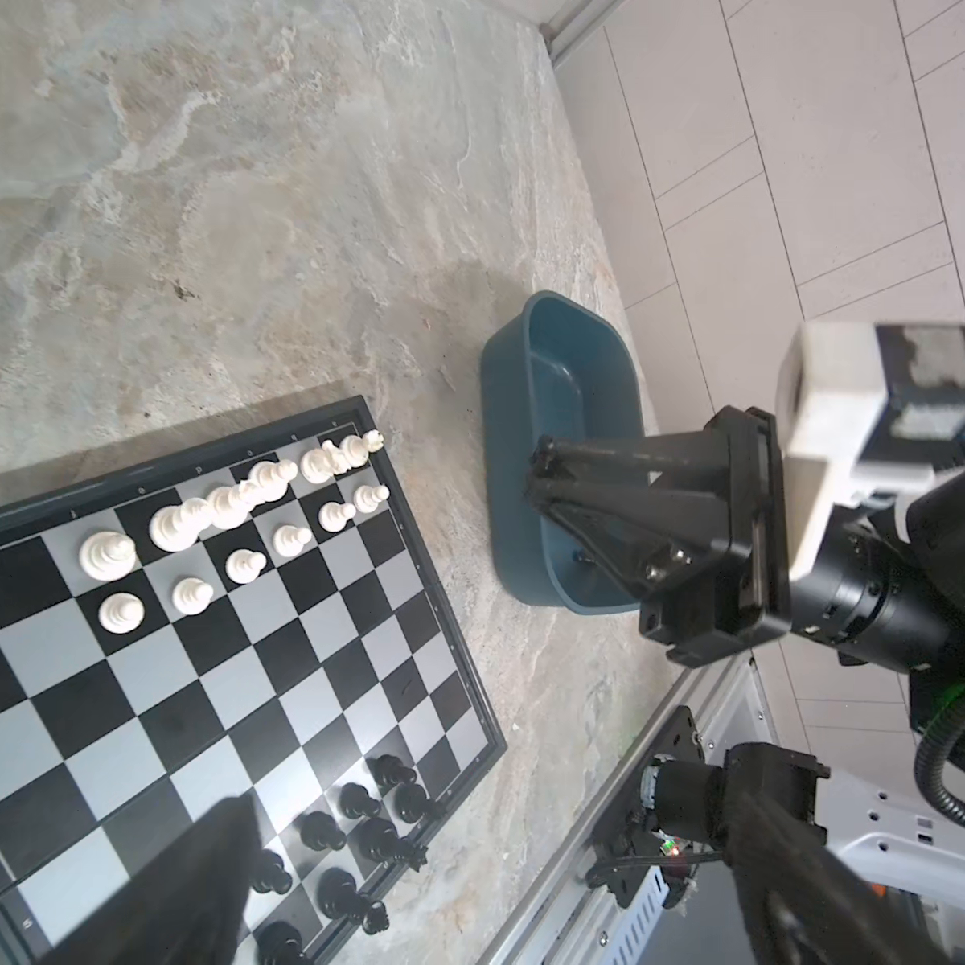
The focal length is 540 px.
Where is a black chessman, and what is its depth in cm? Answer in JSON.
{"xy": [377, 839], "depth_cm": 30.1}
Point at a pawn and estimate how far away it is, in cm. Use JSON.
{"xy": [334, 514], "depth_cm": 31.3}
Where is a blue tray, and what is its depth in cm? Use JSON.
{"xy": [559, 379], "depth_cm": 53.6}
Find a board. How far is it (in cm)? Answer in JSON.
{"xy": [55, 738], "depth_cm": 21.7}
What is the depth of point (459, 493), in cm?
42.4
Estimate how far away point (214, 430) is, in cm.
30.0
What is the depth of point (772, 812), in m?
0.085
